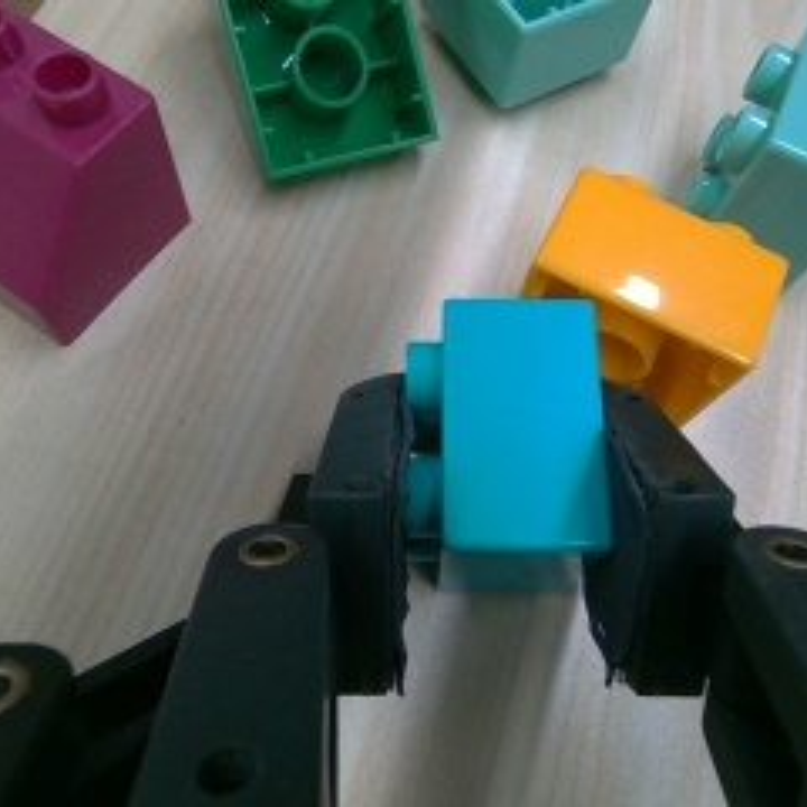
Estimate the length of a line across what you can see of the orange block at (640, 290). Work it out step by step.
Real size ≈ 3.1 cm
Edge pixels: (545, 240), (759, 353)
Apparent size = √((759 − 545)² + (353 − 240)²) = 242 px
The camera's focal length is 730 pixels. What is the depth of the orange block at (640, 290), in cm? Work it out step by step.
Depth = focal length × real size / apparent size = 730 × 3.1 / 242 = 9.4 cm
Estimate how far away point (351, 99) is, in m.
0.128
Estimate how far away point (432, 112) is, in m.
0.130
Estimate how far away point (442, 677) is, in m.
0.105
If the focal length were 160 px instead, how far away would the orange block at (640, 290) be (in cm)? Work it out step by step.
Depth = focal length × real size / apparent size = 160 × 3.1 / 242 = 2.0 cm
